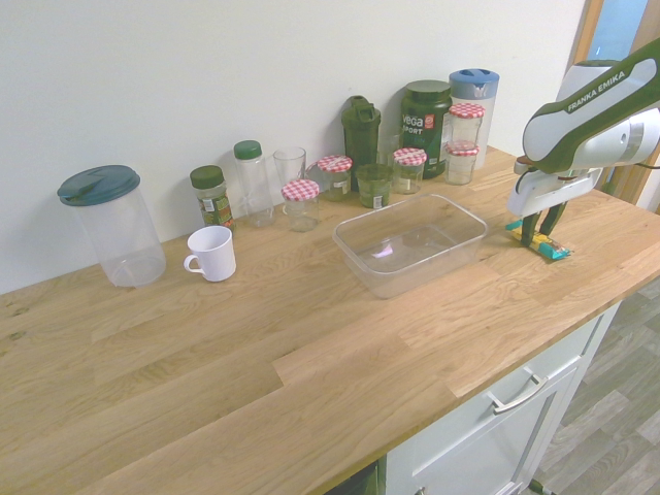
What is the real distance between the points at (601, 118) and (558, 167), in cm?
9.9
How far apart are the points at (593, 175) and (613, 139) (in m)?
0.233
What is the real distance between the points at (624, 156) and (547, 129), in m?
0.118
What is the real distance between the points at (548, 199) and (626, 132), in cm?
19.9
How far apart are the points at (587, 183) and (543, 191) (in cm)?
11.4
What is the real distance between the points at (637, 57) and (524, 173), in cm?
26.8
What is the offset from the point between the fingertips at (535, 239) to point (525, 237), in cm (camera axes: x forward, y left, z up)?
-2.6, 3.4, 0.4
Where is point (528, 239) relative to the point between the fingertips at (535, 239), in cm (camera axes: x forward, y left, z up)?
-3.1, 3.0, -0.1
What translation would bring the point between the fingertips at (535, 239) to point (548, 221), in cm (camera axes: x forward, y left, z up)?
-1.2, -1.9, 3.7
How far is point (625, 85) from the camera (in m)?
0.449
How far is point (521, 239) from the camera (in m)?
0.823
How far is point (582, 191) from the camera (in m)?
0.771
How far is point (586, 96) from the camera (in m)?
0.498
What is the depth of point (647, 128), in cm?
54.9
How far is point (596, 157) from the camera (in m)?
0.564
